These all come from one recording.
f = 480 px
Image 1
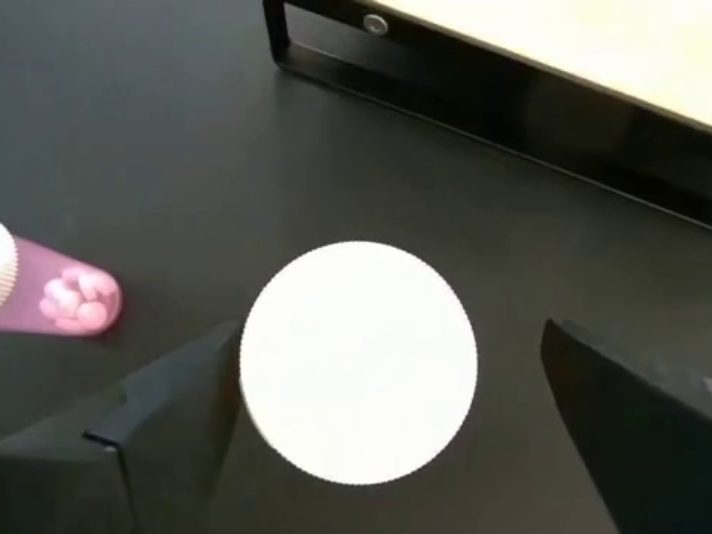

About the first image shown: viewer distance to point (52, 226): 16.2 centimetres.
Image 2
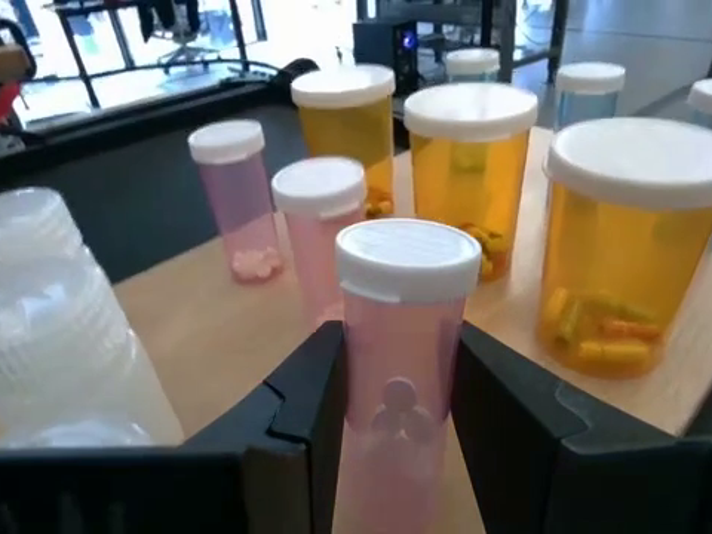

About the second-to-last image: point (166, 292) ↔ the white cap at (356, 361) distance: 9.6 centimetres.
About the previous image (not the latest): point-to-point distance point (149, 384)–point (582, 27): 13.7 centimetres.
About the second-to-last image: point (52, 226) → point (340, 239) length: 9.6 centimetres.
